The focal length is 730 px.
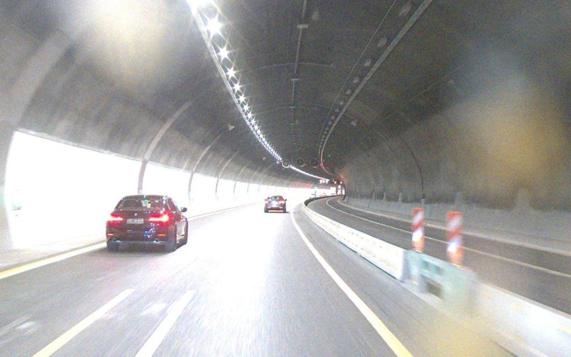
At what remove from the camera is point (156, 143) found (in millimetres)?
39012

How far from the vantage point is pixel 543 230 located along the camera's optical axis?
85.3 ft

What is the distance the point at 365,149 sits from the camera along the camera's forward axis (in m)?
68.7

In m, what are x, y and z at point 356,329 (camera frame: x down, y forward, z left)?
(1.65, 8.41, -0.82)

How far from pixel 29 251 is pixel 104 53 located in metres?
6.45

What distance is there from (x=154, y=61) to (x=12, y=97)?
30.2 ft

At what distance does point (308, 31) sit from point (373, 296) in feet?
70.8

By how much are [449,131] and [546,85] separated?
13880mm

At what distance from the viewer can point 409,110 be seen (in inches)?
1600

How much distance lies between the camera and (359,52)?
34.2 m

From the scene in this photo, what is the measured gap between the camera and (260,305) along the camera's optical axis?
10.2 meters

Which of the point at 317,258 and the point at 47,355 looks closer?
the point at 47,355

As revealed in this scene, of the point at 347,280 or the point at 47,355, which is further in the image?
the point at 347,280

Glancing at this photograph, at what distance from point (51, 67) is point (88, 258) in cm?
505

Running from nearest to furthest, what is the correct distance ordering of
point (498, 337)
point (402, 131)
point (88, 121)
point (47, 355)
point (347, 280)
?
1. point (47, 355)
2. point (498, 337)
3. point (347, 280)
4. point (88, 121)
5. point (402, 131)

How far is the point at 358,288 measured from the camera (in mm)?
12156

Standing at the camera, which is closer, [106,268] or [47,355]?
[47,355]

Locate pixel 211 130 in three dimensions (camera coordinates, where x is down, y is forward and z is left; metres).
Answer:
(-3.28, 52.27, 5.26)

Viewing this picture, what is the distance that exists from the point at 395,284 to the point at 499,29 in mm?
12445

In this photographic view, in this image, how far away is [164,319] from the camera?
9063 millimetres

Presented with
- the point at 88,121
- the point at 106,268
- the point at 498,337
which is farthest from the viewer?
the point at 88,121

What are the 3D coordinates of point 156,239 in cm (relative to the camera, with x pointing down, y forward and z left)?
(142, 1786, 314)

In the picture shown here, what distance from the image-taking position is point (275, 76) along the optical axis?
141 ft
